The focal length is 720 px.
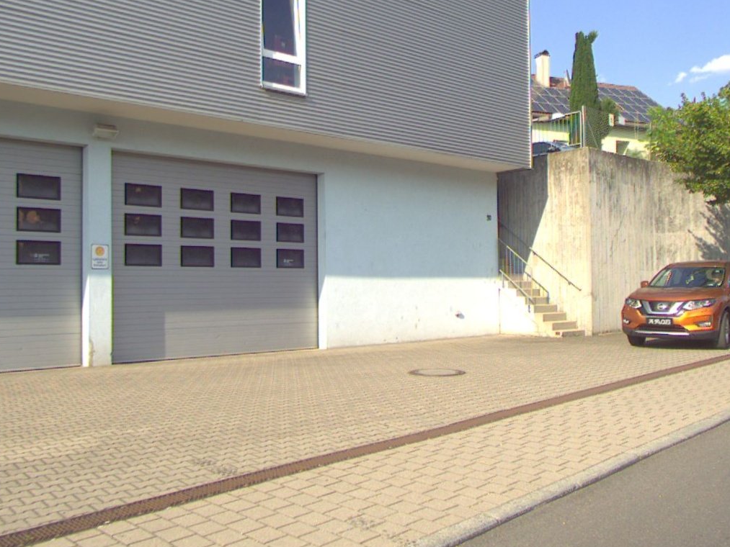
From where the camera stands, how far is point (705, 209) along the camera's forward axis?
20.3 meters

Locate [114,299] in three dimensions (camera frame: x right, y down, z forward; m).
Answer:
(-4.22, 0.41, 11.88)

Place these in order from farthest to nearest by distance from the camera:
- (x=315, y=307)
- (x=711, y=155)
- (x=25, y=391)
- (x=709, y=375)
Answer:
1. (x=711, y=155)
2. (x=315, y=307)
3. (x=709, y=375)
4. (x=25, y=391)

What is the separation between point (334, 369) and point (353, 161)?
18.8 feet

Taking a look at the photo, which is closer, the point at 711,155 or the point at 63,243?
the point at 63,243

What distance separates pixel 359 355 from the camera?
12.7m

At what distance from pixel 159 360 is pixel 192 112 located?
4088mm

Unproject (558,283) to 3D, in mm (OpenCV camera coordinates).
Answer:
(4841, 241, 18127)

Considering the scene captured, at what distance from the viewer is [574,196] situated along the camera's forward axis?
17.8 m

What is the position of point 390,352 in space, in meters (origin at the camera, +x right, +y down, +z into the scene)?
(0.47, 1.40, 13.18)

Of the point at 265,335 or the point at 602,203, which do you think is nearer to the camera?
the point at 265,335

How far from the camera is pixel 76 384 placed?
9.28 metres

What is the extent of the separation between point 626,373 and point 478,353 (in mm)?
3055

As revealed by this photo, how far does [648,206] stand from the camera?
1928cm

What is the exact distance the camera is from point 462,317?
17246mm

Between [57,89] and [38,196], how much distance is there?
6.11 feet

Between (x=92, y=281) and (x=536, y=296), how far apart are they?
10818 mm

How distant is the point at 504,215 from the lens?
19413mm

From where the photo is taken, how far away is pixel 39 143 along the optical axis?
11107 millimetres

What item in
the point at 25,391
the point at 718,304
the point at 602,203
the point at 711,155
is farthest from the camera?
the point at 602,203

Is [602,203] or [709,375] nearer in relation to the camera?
[709,375]

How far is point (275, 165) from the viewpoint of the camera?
45.4 ft

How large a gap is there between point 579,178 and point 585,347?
5.36 metres
